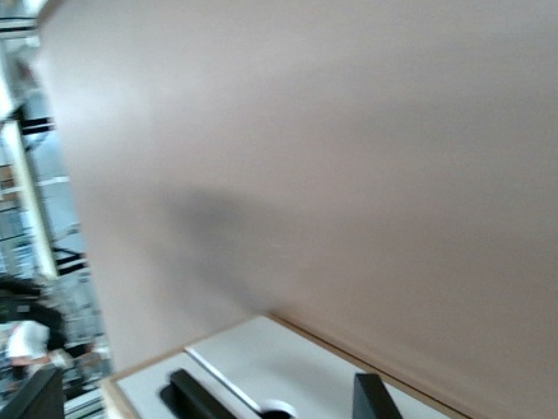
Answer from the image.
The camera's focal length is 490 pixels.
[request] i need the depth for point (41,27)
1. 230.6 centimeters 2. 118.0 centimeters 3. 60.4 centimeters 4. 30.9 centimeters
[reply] 2
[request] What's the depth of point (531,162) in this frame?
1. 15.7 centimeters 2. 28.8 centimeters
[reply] 2
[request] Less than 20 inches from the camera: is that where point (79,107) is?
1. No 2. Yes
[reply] 1
